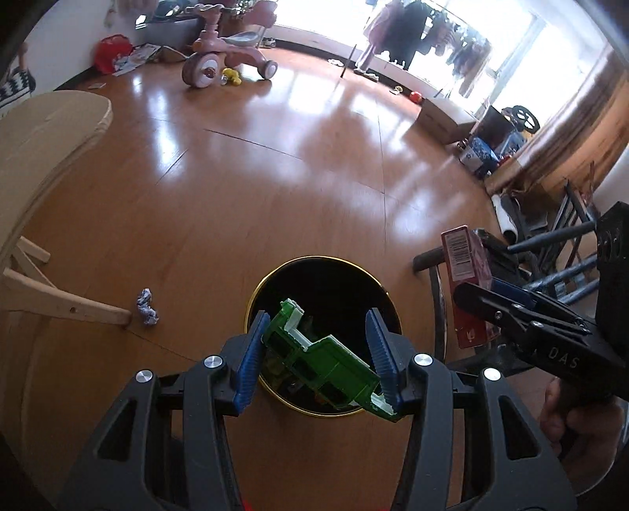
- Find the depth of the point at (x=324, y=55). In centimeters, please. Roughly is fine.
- About 216 cm.
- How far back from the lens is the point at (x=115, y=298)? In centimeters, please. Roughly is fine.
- It's roughly 43 cm from the lens.
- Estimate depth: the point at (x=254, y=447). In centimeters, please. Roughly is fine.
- The point at (x=254, y=447) sits about 38 cm away.
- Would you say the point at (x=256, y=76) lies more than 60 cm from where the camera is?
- Yep
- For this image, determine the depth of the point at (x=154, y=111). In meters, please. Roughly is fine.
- 0.81 m.
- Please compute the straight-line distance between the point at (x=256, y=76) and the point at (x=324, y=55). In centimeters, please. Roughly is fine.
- Roughly 154 cm.
